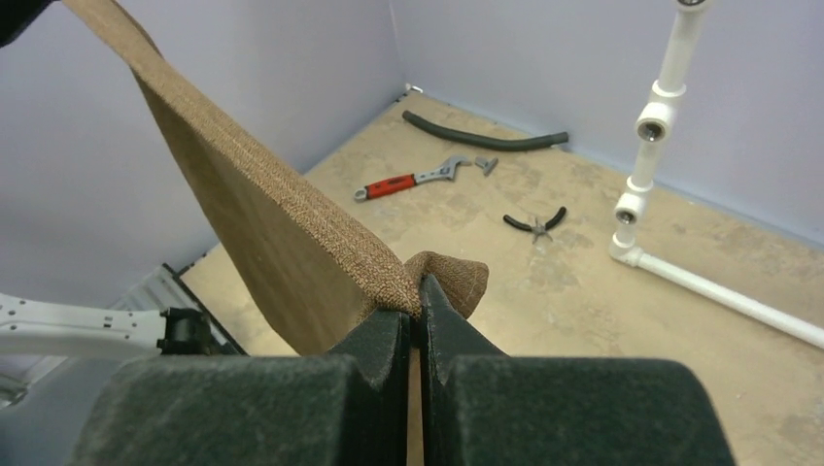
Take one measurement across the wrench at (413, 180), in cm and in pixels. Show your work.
Physical size ≈ 25.2 cm
Edge pixels: (356, 200), (470, 162)
Size in pixels = √((470 − 356)² + (200 − 162)²) = 120 px
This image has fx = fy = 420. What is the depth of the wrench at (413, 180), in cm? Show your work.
Depth = focal length × physical size / size in pixels = 420 × 25.2 / 120 = 88.2 cm
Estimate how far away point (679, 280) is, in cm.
64.1
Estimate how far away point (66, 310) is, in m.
0.510
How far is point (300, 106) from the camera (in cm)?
92.2
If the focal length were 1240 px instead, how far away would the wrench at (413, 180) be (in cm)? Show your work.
Depth = focal length × physical size / size in pixels = 1240 × 25.2 / 120 = 260.4 cm
